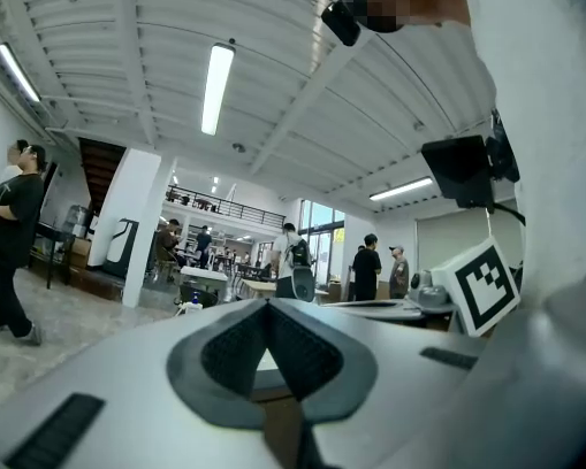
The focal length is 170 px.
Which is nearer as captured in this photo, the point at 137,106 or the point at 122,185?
the point at 137,106

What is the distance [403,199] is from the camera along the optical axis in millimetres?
3650

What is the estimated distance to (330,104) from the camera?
1.542 meters

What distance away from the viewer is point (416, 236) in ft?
12.209

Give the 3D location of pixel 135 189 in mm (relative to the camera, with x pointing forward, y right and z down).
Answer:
(2284, -2807, -777)

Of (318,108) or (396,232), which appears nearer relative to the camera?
(318,108)

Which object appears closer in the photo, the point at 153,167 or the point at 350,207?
the point at 153,167

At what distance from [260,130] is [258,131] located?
1.75 inches

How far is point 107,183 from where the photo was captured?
7.571 feet

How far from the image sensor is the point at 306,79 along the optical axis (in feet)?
4.245

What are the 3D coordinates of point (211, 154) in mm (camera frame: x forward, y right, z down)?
(2578, -1384, -1379)

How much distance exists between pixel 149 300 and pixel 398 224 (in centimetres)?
523.9

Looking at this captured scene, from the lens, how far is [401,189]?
2665 millimetres

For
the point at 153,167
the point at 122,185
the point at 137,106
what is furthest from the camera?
the point at 153,167

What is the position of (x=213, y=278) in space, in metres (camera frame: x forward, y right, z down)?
(2.254, -1.094, 0.644)

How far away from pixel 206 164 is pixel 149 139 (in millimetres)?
1038

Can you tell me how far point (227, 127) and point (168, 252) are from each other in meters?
2.248

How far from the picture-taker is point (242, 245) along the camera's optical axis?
14.021 ft

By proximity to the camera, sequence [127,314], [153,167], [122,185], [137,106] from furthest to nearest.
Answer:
[153,167], [122,185], [127,314], [137,106]

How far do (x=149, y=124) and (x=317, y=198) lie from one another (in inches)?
130.27

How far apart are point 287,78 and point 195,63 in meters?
0.934

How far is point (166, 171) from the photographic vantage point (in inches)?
86.31

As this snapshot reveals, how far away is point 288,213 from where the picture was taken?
4.576 m
